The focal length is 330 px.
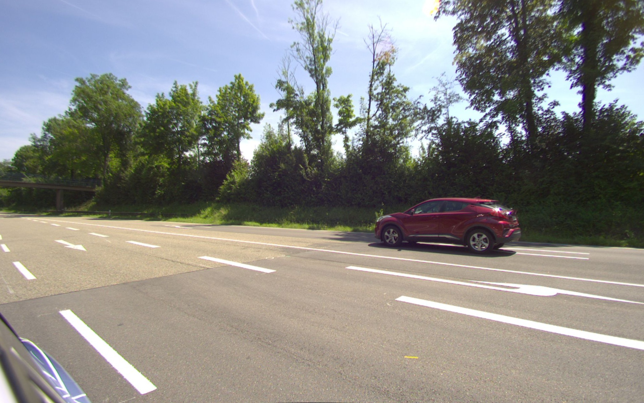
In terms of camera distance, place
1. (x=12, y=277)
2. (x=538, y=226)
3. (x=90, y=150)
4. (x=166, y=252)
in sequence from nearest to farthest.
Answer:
(x=12, y=277)
(x=538, y=226)
(x=166, y=252)
(x=90, y=150)

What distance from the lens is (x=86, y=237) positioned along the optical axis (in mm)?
15483

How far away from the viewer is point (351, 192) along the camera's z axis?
23.2 metres

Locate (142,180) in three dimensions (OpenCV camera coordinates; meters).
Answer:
(-23.62, -2.64, 45.32)

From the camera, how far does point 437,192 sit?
64.8ft

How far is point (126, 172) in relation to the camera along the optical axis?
4775 centimetres

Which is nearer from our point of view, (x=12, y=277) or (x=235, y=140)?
(x=12, y=277)

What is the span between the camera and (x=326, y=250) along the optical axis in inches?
406

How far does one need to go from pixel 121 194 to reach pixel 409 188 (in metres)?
45.4

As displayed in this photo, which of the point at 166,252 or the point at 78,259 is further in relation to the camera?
the point at 166,252

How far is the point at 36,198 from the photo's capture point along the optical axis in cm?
7911

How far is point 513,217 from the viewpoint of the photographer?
8586 mm

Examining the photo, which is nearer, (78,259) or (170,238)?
(78,259)

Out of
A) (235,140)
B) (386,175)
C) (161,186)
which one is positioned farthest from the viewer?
(161,186)

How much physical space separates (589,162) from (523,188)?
2818 millimetres

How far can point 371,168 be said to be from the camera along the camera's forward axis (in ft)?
75.3

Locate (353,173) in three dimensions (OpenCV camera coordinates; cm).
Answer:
(251, -182, 2330)

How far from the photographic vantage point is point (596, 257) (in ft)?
28.3

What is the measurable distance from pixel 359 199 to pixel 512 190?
8.96m

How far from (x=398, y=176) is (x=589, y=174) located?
31.2 ft

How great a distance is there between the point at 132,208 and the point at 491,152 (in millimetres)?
45068

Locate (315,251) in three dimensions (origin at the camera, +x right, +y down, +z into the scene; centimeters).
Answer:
(-4, 146, 989)

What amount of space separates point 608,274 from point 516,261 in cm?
174
